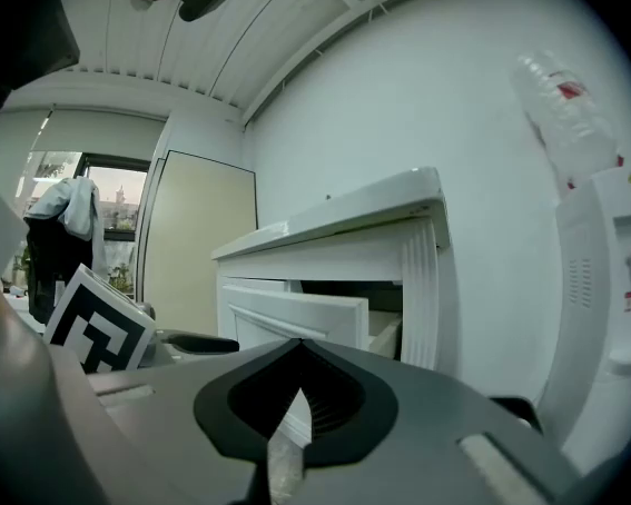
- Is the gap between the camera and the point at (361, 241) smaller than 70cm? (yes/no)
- Yes.
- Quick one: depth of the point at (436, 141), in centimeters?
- 55.0cm.
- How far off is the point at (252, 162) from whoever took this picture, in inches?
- 68.9in.
